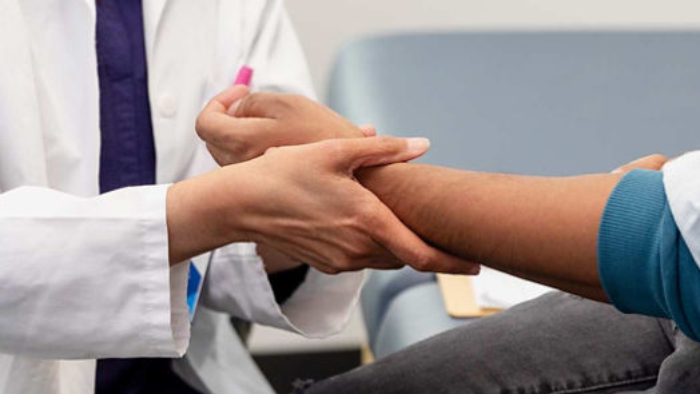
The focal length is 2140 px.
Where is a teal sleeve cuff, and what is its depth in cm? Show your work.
Location: (652, 259)
Edge pixels: (616, 186), (693, 339)
Apparent span = √((693 − 616)² + (339 − 186)²) = 171 px
Real span ≈ 10.5 cm
Depth = focal length × real span ÷ apparent span = 2140 × 10.5 ÷ 171 = 131.4 cm
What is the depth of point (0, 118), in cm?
146.1
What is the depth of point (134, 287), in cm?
140.2
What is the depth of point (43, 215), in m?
1.382
